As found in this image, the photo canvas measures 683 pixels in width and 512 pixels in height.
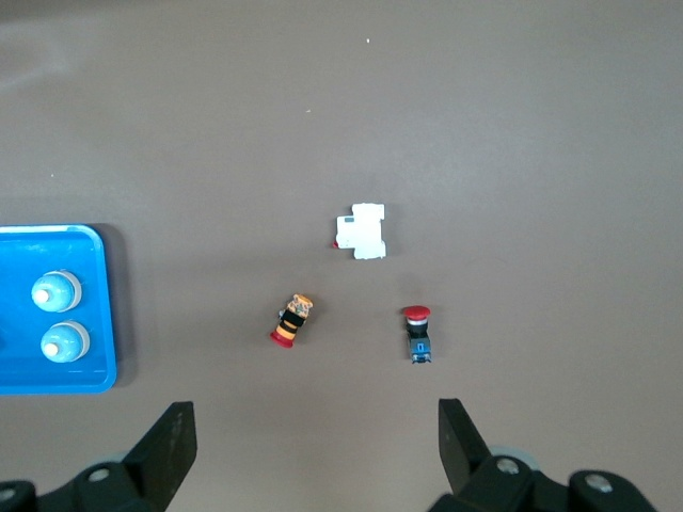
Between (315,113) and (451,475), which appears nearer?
(451,475)

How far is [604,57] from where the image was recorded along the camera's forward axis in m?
0.561

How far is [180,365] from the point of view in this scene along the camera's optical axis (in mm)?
658

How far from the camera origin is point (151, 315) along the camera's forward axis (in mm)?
648

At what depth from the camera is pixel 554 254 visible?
1.978ft

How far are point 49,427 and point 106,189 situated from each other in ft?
1.369

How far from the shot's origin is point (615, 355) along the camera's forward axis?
0.619 metres

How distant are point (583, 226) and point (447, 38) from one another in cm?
33.0

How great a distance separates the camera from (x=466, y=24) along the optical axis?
22.25 inches

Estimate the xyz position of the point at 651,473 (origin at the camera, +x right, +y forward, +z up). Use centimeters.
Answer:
(48.1, 64.1, -33.7)

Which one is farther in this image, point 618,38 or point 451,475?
point 618,38

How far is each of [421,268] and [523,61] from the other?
1.056 ft

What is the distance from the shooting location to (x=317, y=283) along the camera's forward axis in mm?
627

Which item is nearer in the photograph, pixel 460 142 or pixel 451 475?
pixel 451 475

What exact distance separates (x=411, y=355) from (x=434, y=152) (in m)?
0.297

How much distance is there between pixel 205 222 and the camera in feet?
2.043

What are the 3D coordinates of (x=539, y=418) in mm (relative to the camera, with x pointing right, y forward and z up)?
(305, 639, -251)

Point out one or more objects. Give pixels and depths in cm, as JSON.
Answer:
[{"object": "tray", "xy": [98, 309], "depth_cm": 64.7}]
